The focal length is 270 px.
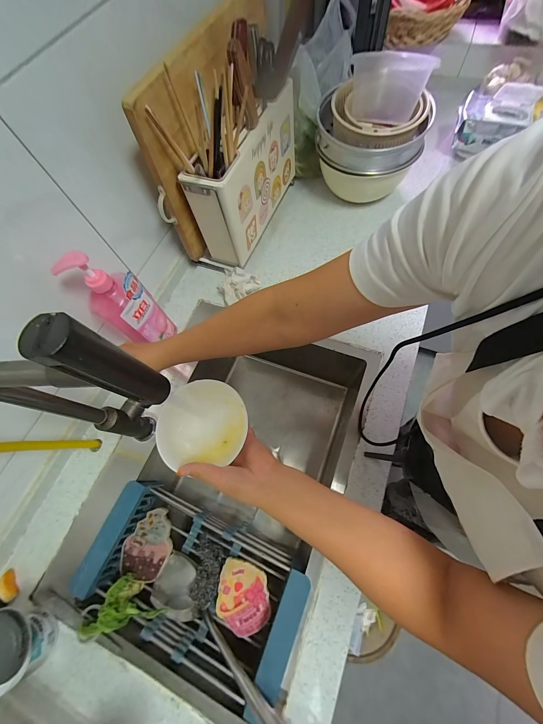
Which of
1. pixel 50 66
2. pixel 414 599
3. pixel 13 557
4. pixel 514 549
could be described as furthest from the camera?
pixel 13 557

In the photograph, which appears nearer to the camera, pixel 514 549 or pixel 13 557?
pixel 514 549

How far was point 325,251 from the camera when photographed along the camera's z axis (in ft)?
2.295

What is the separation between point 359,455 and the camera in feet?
1.624

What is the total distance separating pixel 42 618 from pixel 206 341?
541 mm

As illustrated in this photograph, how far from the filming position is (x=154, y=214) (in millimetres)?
567

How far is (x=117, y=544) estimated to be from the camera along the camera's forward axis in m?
0.501

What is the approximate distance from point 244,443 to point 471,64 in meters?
1.308

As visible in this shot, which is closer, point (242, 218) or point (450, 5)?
point (242, 218)

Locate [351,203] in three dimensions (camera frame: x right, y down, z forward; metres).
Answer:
(0.219, -0.433, 0.730)

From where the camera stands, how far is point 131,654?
1.399 feet

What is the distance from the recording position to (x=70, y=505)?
0.515m

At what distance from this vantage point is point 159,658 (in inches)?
16.74

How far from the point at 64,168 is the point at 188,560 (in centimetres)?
76.2

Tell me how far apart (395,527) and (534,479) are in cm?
15.0

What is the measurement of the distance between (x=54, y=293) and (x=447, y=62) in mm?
1253

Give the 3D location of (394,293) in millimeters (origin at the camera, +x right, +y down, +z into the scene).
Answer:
(108, -61, 235)

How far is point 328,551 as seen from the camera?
0.278 m

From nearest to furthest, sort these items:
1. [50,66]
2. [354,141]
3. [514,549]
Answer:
[514,549] → [50,66] → [354,141]

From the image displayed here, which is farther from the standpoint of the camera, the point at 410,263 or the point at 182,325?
the point at 182,325

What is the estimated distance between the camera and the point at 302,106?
678 millimetres

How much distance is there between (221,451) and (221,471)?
0.199 ft

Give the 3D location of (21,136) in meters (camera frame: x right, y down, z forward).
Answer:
(-0.407, -0.367, 0.435)
